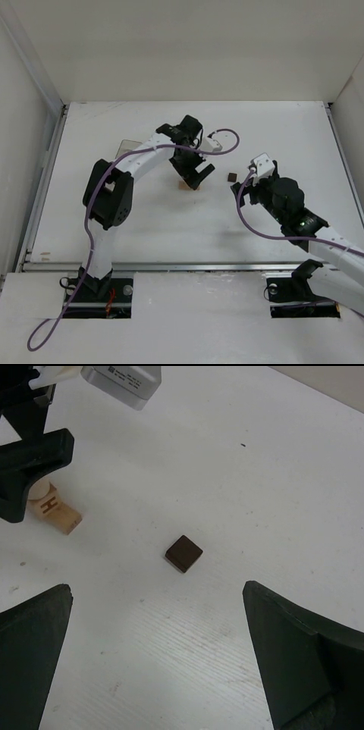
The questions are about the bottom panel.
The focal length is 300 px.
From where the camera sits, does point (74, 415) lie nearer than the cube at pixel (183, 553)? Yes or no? no
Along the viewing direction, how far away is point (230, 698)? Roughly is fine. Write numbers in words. twenty-eight centimetres
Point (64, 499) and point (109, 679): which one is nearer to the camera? point (109, 679)
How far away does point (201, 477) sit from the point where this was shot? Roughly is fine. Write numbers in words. thirty-nine centimetres
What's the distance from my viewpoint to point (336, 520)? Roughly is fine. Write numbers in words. forty centimetres
